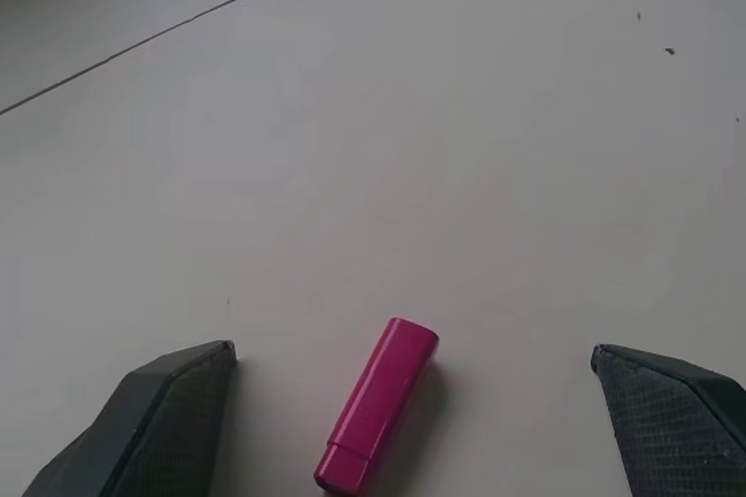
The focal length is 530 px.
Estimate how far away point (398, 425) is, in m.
0.088
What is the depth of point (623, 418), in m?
0.088
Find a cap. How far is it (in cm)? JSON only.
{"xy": [377, 406], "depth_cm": 8.7}
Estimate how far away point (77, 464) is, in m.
0.060
